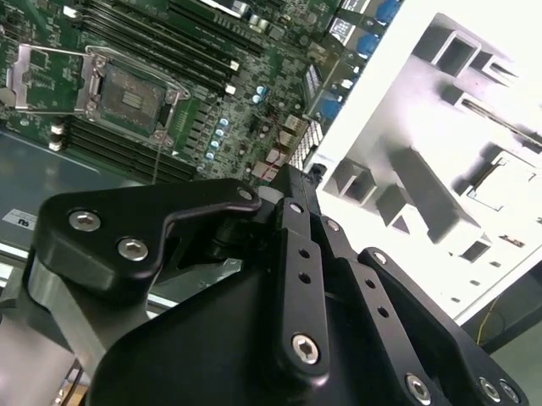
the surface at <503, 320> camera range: 1727mm
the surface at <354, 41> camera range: 302mm
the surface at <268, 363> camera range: 61mm
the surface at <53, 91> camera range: 334mm
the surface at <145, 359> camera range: 55mm
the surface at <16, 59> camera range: 267mm
